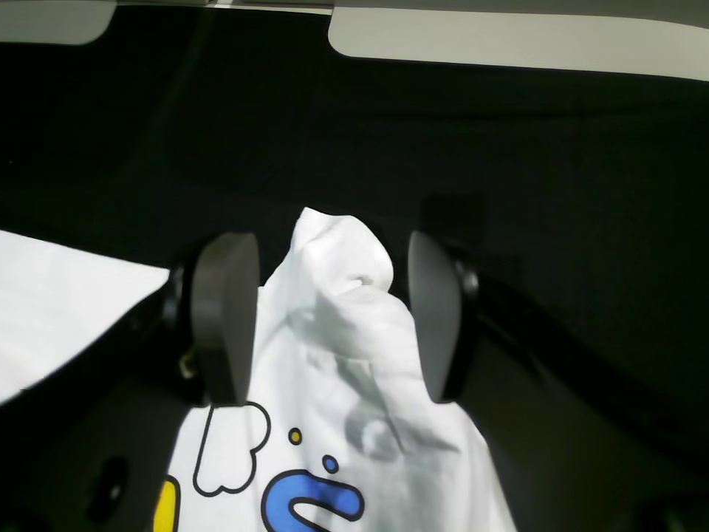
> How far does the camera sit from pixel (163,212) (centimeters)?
31.9 cm
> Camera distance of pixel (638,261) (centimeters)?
30.2 cm
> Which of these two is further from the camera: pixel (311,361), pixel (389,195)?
pixel (389,195)
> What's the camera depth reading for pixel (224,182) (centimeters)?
32.5 cm
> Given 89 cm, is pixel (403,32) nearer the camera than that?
yes
